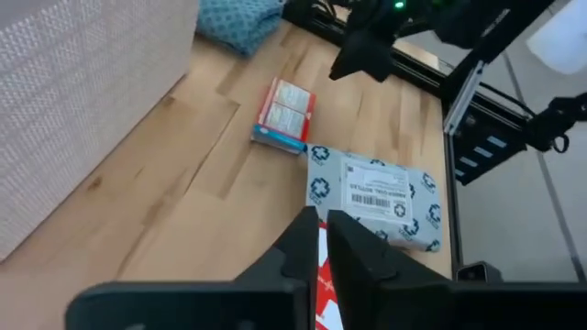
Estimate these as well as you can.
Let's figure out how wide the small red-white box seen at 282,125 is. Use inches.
About 2.9 inches, judging by the image.
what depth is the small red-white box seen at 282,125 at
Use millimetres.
Maybe 428 millimetres.
